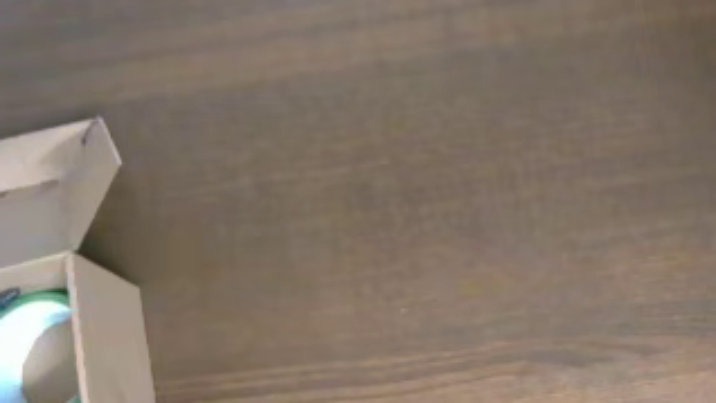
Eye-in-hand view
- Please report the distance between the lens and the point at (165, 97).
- 63.6 cm
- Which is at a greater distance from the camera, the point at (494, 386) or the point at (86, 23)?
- The point at (86, 23)
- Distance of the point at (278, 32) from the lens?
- 64.4 cm
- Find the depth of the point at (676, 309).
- 51.5 cm
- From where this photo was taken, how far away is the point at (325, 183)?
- 59.1 cm
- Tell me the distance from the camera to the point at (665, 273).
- 52.6 cm
